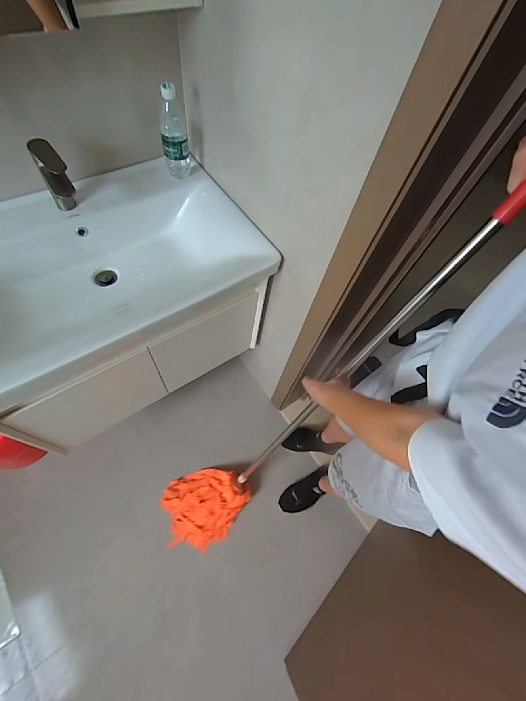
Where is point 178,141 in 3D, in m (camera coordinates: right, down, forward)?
(-0.217, -0.537, 0.807)

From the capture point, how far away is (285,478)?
1348 millimetres

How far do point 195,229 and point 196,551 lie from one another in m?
1.20

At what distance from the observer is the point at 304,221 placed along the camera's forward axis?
75.2 cm

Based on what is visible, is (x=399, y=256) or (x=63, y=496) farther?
(x=63, y=496)

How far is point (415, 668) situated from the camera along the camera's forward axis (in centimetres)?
54.0

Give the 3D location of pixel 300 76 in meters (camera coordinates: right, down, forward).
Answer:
(0.066, -0.488, 0.557)

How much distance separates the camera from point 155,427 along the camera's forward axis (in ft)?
4.68

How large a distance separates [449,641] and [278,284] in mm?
877

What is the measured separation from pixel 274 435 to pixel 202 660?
83.7 cm

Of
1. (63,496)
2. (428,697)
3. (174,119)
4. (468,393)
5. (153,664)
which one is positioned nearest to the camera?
(468,393)

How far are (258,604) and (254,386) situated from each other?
2.839 ft

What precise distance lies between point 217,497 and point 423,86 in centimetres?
128.0

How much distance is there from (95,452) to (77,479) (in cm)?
13.2

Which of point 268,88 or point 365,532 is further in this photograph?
point 365,532

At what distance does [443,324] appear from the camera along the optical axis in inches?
21.54

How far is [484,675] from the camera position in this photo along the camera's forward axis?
1.669 feet

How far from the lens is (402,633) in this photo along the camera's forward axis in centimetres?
63.3

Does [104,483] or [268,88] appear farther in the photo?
[104,483]

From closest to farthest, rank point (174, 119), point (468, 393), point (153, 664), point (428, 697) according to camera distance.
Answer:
1. point (468, 393)
2. point (428, 697)
3. point (174, 119)
4. point (153, 664)

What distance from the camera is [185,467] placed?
1393 mm

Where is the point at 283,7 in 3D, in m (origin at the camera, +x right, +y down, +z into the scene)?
(0.030, -0.499, 0.456)

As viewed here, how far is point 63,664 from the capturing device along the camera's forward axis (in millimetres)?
1091
